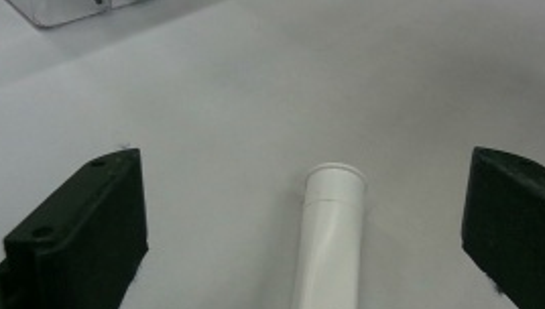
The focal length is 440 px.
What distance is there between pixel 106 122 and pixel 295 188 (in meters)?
0.091

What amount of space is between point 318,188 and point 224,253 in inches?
1.73

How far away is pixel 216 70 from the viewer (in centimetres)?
24.3

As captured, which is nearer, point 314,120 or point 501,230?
point 501,230

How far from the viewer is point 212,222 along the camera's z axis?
0.177 meters

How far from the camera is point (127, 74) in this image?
22.6 centimetres

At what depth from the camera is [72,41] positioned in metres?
0.234

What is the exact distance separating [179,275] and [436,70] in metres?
0.220

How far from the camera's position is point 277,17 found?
297mm

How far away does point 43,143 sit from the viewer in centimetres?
18.5

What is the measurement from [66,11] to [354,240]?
0.196 meters

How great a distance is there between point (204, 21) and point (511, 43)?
0.241 m

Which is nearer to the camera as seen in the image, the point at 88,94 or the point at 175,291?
the point at 175,291

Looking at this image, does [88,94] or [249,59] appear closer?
[88,94]

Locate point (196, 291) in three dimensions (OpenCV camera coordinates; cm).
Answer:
(-2.7, 4.9, 15.7)

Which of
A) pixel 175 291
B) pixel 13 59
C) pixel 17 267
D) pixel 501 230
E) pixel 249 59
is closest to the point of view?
pixel 17 267

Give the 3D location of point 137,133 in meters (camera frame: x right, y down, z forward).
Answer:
(-0.062, -0.010, 0.200)

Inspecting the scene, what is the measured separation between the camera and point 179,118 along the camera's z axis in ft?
0.697

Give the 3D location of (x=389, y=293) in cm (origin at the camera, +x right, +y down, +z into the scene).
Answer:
(4.5, 5.4, 17.3)

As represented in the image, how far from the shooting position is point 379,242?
0.188 metres

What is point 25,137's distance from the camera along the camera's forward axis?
7.30 inches

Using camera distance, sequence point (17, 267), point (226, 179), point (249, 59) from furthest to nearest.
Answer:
point (249, 59)
point (226, 179)
point (17, 267)

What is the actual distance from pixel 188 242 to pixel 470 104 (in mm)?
199
